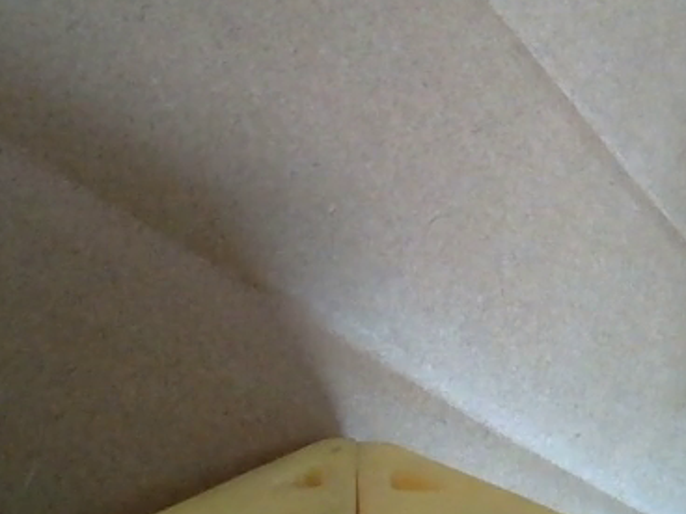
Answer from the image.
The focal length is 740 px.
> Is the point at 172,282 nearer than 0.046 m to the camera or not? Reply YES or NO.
NO
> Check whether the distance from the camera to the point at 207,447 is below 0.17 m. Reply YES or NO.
YES
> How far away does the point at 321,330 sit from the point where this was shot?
About 0.095 m
